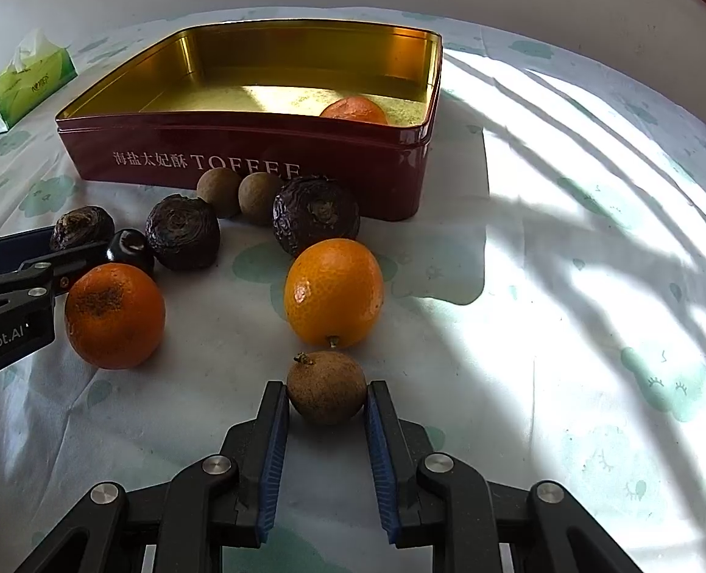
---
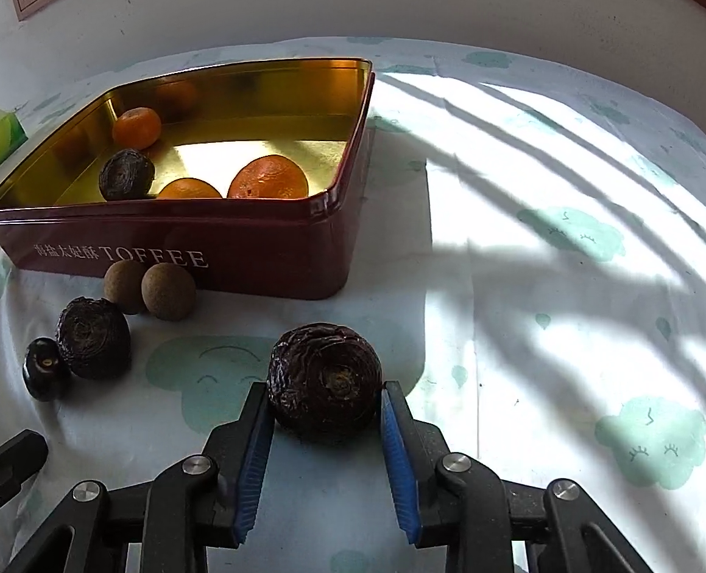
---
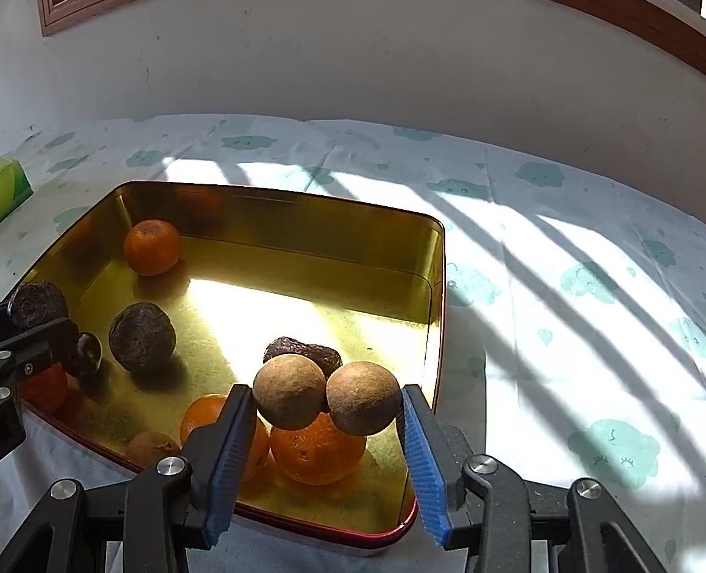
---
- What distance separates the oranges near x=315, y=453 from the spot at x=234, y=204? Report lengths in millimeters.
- about 175 mm
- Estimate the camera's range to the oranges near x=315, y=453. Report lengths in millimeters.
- about 129 mm
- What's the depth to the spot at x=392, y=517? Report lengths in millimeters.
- about 138 mm
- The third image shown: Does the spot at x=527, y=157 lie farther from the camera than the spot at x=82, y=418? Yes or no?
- yes
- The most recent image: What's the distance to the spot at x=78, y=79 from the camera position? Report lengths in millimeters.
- about 583 mm
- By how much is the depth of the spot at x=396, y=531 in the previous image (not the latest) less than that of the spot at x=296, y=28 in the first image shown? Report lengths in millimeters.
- 160 mm
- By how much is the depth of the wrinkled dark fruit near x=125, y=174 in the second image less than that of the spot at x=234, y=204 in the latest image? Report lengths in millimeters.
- 47 mm
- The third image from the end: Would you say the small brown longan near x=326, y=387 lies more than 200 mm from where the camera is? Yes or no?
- no
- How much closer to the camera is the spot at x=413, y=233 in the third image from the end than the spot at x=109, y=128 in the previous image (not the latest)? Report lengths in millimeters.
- 87 mm
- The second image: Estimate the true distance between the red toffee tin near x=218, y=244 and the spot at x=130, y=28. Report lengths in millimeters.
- about 756 mm
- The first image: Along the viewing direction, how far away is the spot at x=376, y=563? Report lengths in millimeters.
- about 94 mm
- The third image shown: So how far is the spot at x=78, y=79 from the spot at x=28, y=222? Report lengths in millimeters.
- about 573 mm
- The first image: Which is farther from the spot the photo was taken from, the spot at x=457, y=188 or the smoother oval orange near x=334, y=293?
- the spot at x=457, y=188
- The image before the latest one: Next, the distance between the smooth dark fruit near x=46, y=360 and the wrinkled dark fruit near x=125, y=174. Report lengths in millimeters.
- about 128 mm
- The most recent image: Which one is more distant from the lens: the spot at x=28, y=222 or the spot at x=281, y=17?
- the spot at x=281, y=17
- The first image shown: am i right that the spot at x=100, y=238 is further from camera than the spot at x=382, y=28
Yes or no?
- no
